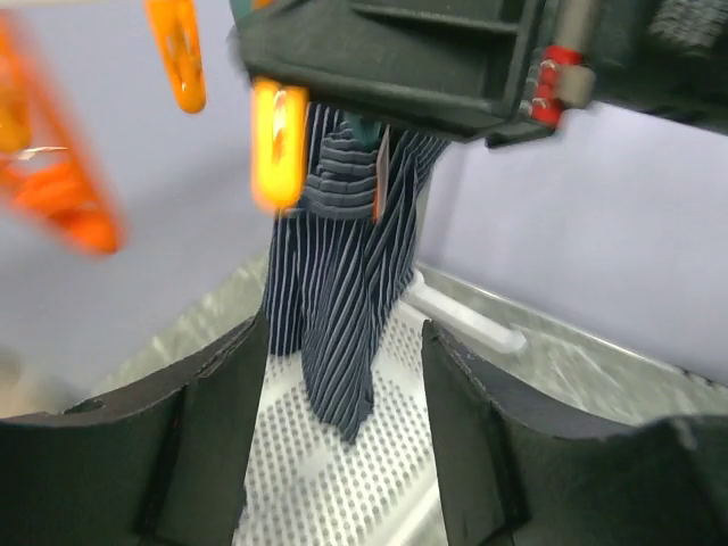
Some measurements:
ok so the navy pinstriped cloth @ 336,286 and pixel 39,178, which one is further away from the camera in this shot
the navy pinstriped cloth @ 336,286
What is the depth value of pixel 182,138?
50.5cm
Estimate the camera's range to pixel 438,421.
11.7cm
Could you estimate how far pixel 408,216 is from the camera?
25.7cm
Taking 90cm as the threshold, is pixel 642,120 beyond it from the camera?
no
